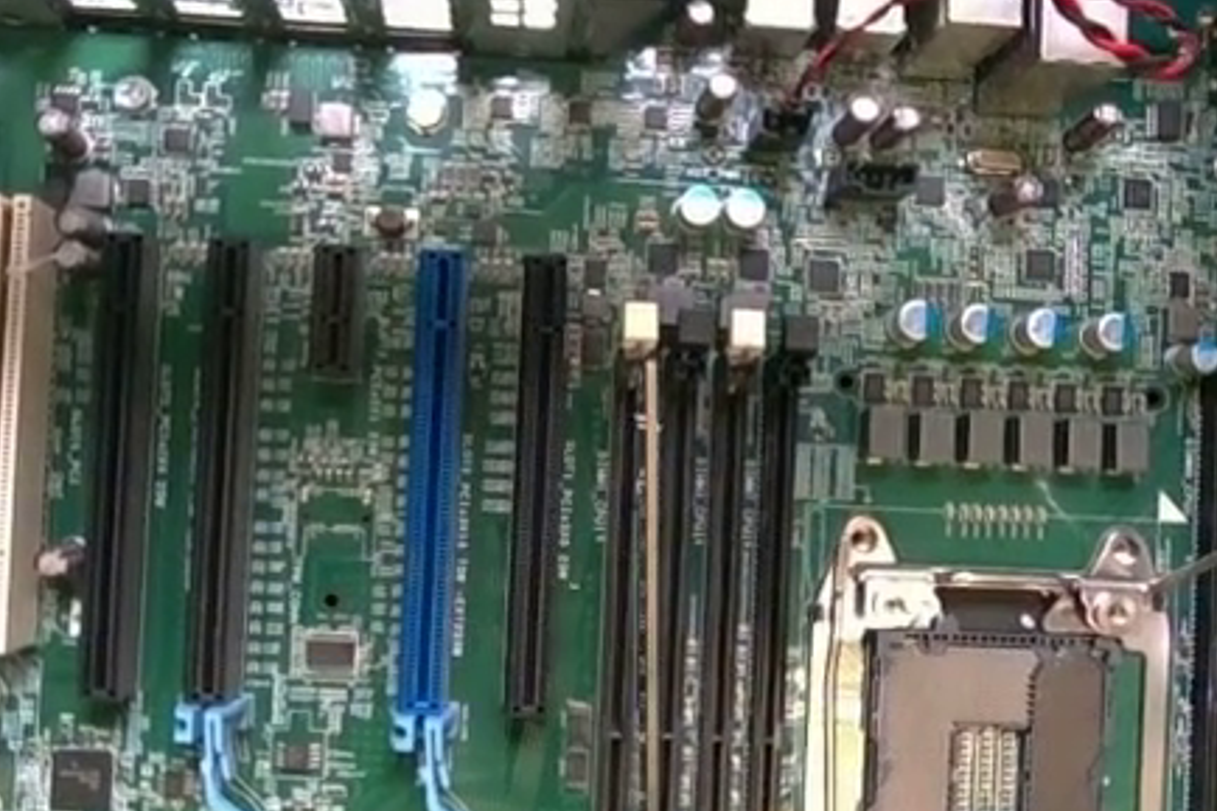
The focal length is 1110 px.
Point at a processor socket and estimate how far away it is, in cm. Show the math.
Location: (991, 767)
Edges: (805, 747), (1167, 755)
Span in the image = √((1167 − 805)² + (755 − 747)²) = 362 px
True span ≈ 7.7 cm
Depth = focal length × true span ÷ span in the image = 1110 × 7.7 ÷ 362 = 23.6 cm
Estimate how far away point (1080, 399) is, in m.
0.232
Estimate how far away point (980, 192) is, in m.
0.232
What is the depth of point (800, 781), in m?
0.225
